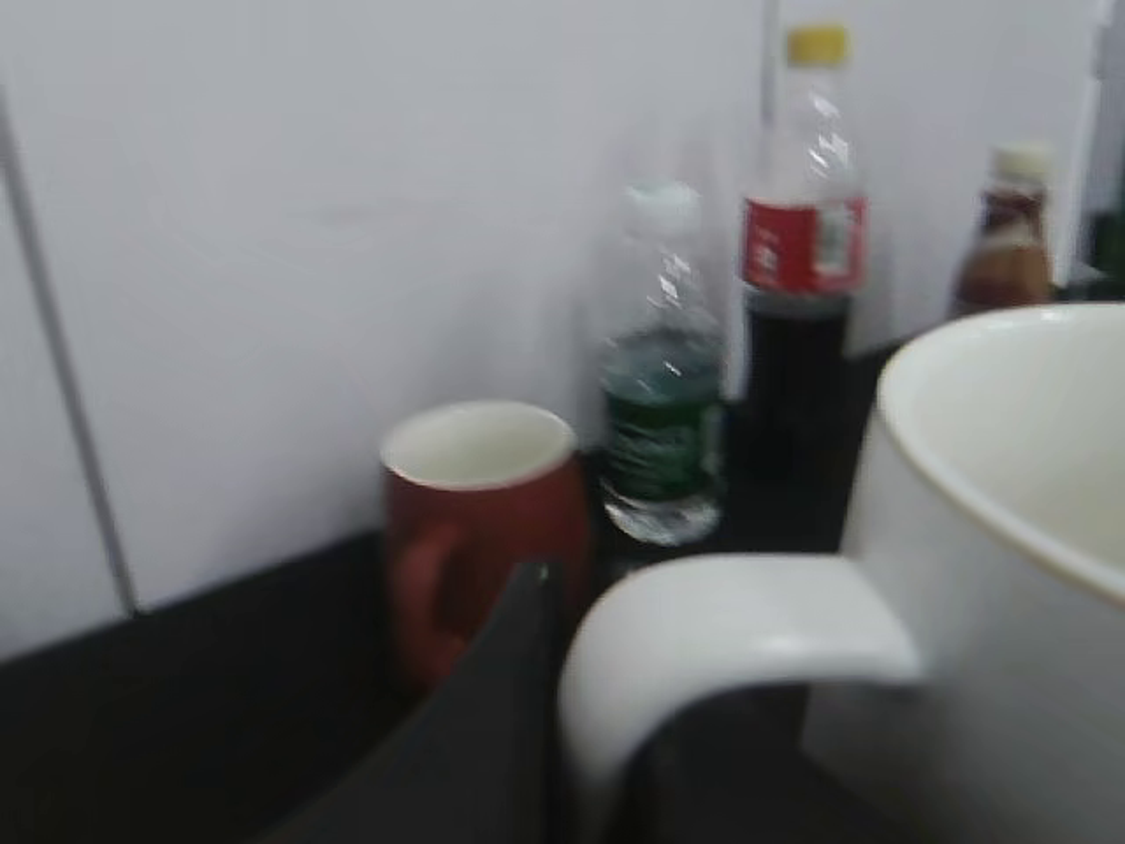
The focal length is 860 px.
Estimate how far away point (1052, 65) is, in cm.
60.1
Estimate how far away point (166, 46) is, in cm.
33.4
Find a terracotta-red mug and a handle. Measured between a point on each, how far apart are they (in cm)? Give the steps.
Terracotta-red mug: at (486, 493), depth ≈ 30.1 cm
Handle: at (431, 649), depth ≈ 30.2 cm
Difference across the image ≈ 5.8 cm
Depth difference = 30.2 - 30.1 = 0.1 cm
Distance = √(difference across the image² + depth difference²) = √(5.8² + 0.1²) = 5.8 cm
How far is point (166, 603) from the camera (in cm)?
37.6
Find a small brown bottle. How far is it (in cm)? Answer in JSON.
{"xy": [1006, 271], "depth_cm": 48.4}
